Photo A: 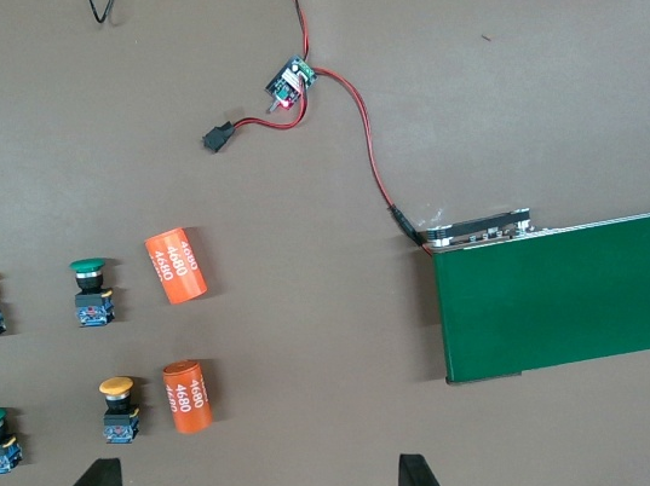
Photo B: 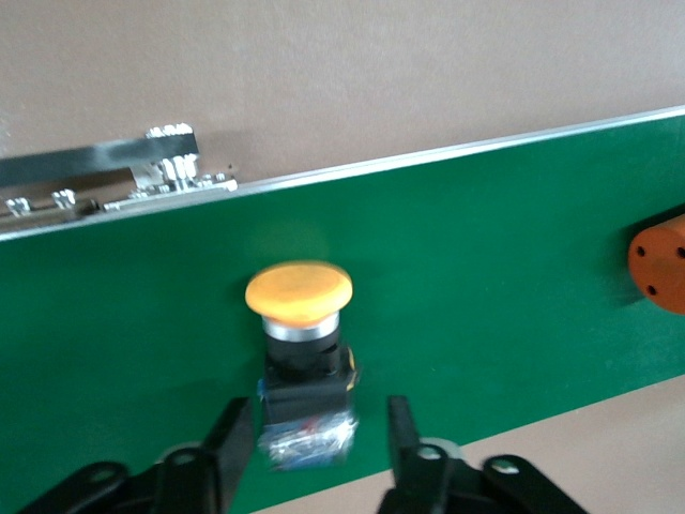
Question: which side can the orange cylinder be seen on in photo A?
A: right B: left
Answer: B: left

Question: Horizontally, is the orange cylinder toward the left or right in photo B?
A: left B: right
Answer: B: right

